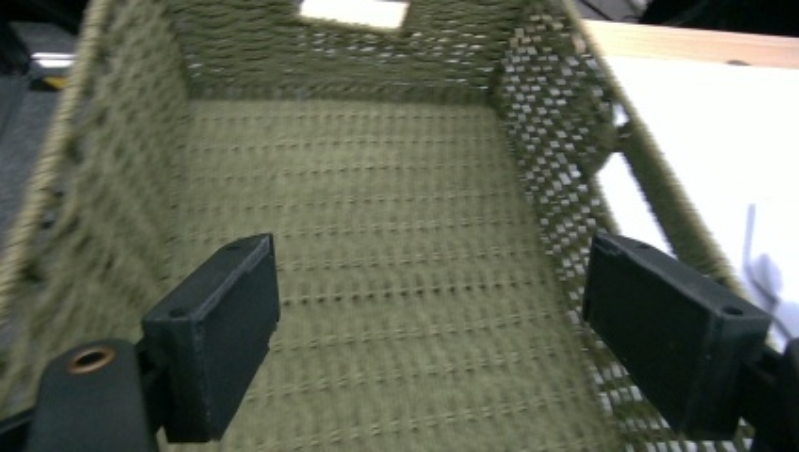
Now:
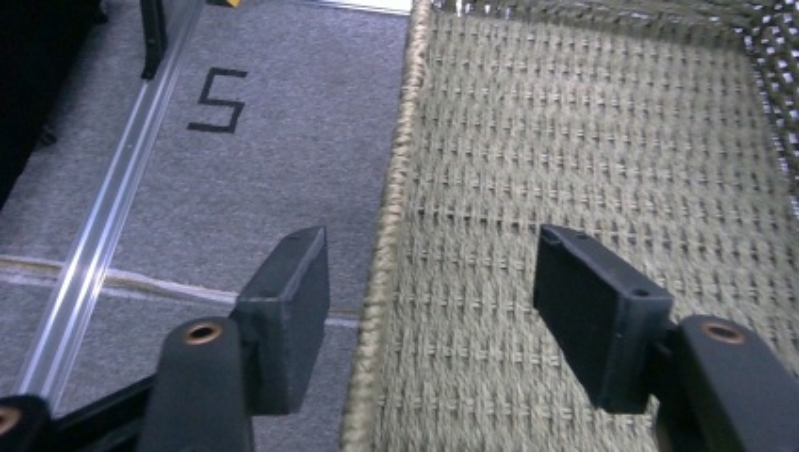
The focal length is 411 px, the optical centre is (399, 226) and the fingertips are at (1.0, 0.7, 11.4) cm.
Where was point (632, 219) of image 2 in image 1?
[404, 273]
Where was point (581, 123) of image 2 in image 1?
[352, 189]
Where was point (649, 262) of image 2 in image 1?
[422, 312]
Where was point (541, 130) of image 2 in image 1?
[314, 202]
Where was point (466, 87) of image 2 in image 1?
[237, 171]
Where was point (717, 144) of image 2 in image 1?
[475, 188]
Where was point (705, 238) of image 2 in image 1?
[471, 277]
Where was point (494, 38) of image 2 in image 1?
[265, 119]
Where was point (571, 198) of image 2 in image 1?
[344, 264]
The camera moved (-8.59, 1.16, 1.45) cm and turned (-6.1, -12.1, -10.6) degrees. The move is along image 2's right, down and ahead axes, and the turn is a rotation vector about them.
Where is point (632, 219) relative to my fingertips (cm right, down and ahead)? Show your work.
Same point in image 1: (404, 273)
Lens distortion: small
Corrected for the turn = (404, 273) rotated by (6.1, 12.1, 10.6) degrees = (487, 238)
Disparity in x = 487 - 632 = -145 px
Pixels from centre = 487 - 399 = 88 px
Depth = (focal length * move right - pixels from centre * move ahead) / disparity = (411 * (-8.59) - 88 * 1.45) / (-145) = (-3530.49 - 127.6) / (-145) = -3658.09 / (-145) = 25.2 cm
Right of the camera = (x - centre x) * depth / focal length = (632 - 399) * 25.2 / 411 = 14.3 cm
Down from the camera = (y - centre y) * depth / focal length = (219 - 226) * 25.2 / 411 = -0.4 cm
Offset = (right, down, depth) - fingertips = (14.3, -0.4, 25.2) - (1.0, 0.7, 11.4) = (13.3, -1.1, 13.8) cm
Would closing now pinch that exact spot? no
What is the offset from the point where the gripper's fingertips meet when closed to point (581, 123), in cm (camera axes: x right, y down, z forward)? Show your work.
Same point in image 1: (352, 189)
Lens distortion: small
Corrected for the turn = (352, 189) rotated by (6.1, 12.1, 10.6) degrees = (451, 144)
Disparity in x = 451 - 581 = -130 px
Pixels from centre = 451 - 399 = 52 px
Depth = (focal length * move right - pixels from centre * move ahead) / disparity = (411 * (-8.59) - 52 * 1.45) / (-130) = (-3530.49 - 75.4) / (-130) = -3605.89 / (-130) = 27.7 cm
Right of the camera = (x - centre x) * depth / focal length = (581 - 399) * 27.7 / 411 = 12.3 cm
Down from the camera = (y - centre y) * depth / focal length = (123 - 226) * 27.7 / 411 = -6.9 cm
Offset = (right, down, depth) - fingertips = (12.3, -6.9, 27.7) - (1.0, 0.7, 11.4) = (11.3, -7.6, 16.3) cm
Would closing now pinch that exact spot? no
